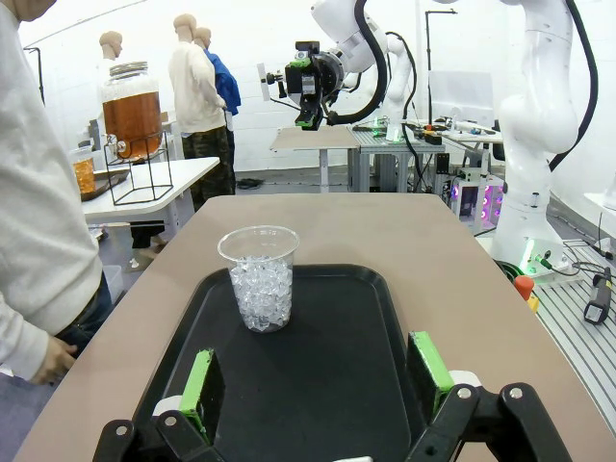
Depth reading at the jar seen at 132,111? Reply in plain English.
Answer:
About 74.4 centimetres.
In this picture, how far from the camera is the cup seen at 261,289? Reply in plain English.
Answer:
Looks like 37.7 centimetres.
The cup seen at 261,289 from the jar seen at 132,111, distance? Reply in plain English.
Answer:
Around 67.0 centimetres.
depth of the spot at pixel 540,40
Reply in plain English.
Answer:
49.6 centimetres or so.
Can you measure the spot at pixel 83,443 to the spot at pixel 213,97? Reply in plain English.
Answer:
approx 212.2 centimetres
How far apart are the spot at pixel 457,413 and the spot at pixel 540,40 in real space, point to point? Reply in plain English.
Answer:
~74.1 centimetres
